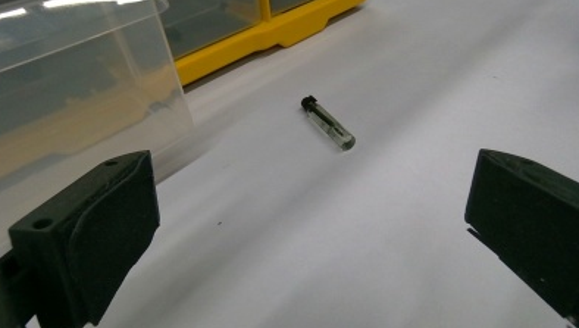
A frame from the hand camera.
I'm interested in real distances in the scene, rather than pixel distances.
Q1. what is distance between the spot at column 478, row 314 and the spot at column 115, row 225
A1. 12.9 centimeters

Q2. From the viewpoint of this shot, is the spot at column 221, row 164 under 32 centimeters away?
A2. yes

Q3. Depth reading at the spot at column 478, row 314?
A3. 12.1 centimeters

Q4. whether the spot at column 309, row 58 is farther from the viewer than the spot at column 210, row 265
A4. yes

